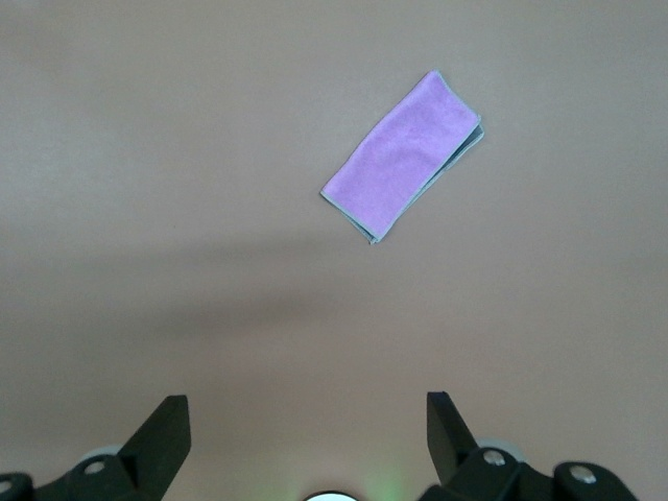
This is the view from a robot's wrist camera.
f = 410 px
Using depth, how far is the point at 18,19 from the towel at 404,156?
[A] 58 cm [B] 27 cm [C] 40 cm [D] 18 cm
A
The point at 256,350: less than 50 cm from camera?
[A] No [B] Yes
A
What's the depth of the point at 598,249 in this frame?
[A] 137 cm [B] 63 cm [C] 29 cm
B
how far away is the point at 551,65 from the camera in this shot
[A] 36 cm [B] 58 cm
B
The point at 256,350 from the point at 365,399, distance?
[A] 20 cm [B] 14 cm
A
